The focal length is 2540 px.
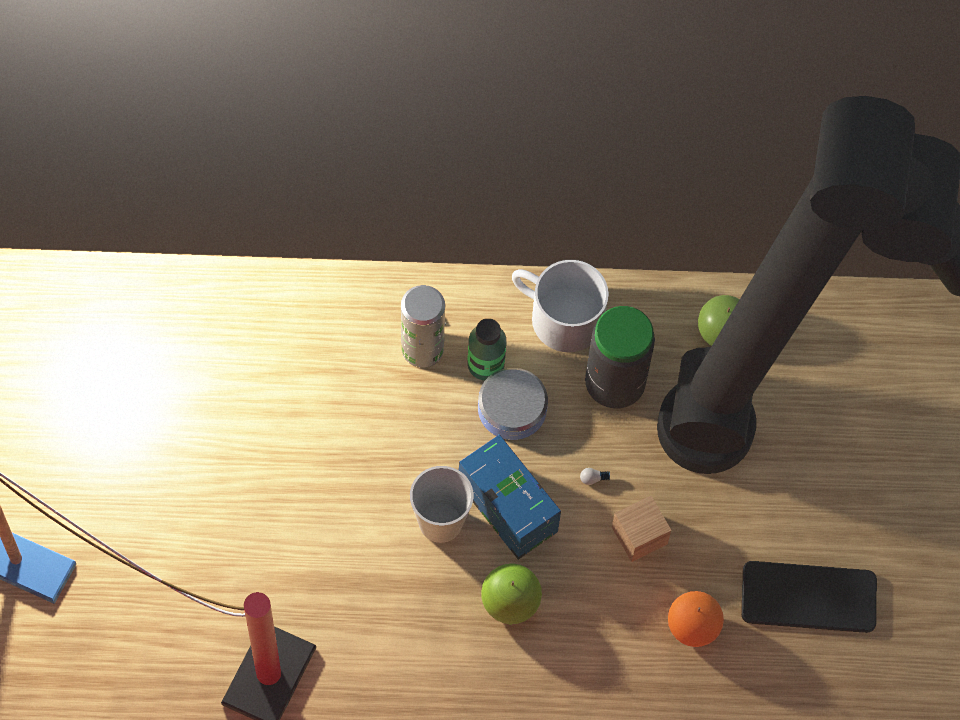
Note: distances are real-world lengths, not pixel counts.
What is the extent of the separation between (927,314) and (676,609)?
53.1cm

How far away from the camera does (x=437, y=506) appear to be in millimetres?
3075

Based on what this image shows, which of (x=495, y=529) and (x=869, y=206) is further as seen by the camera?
(x=495, y=529)

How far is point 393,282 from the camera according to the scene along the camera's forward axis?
320.0 cm

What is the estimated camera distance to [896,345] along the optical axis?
3182mm

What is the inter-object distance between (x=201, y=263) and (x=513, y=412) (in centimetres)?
44.7

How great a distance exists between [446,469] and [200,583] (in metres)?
0.33

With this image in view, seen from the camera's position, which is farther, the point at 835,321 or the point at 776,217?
the point at 776,217

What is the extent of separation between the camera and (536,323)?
3152 millimetres

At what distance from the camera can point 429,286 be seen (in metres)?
3.05

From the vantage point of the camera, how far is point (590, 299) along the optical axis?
3.19 meters

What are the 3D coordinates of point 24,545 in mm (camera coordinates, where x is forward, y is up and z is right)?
(3030, -221, -543)

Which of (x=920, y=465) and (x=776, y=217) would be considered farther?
(x=776, y=217)

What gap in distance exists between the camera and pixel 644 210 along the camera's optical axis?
3.66 m

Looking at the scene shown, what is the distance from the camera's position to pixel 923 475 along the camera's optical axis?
10.210 feet

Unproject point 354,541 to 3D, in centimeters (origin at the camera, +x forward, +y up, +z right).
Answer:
(305.8, -21.8, -15.1)

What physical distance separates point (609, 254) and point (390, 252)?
1.074 ft
